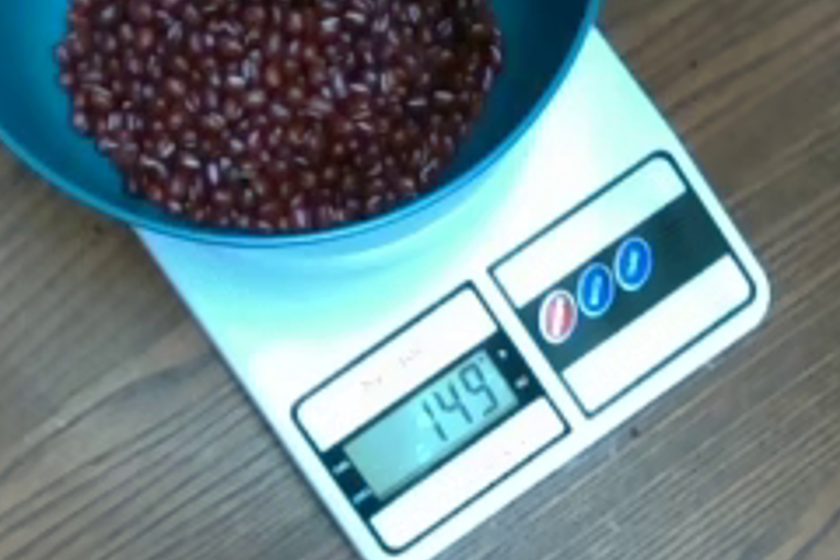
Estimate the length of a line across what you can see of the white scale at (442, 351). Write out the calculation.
Real size ≈ 15.2 cm
Edge pixels: (265, 413), (672, 134)
Size in pixels = √((672 - 265)² + (413 - 134)²) = 493 px
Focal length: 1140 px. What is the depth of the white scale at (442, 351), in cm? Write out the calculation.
Distance = focal length · real size / size in pixels = 1140 · 15.2 / 493 = 35.1 cm
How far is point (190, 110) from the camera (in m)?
0.309
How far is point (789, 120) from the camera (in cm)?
37.7
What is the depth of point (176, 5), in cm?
31.6
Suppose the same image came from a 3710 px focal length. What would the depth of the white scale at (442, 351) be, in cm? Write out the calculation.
Distance = focal length · real size / size in pixels = 3710 · 15.2 / 493 = 114.4 cm
